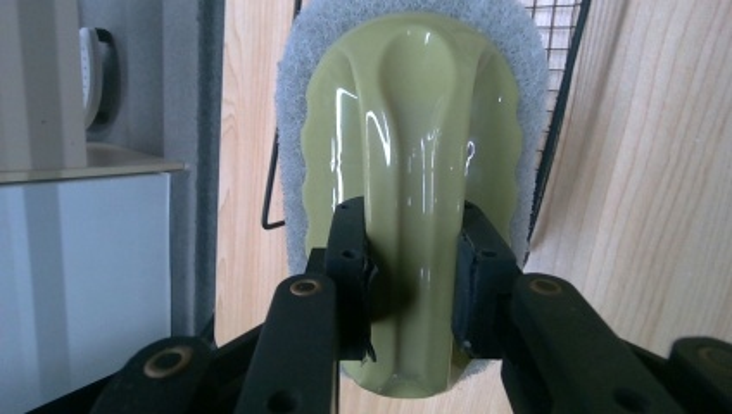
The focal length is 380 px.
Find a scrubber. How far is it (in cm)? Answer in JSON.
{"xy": [413, 80], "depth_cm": 7.9}
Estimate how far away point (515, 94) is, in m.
0.10
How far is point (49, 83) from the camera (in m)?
1.03
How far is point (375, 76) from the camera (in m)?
0.08
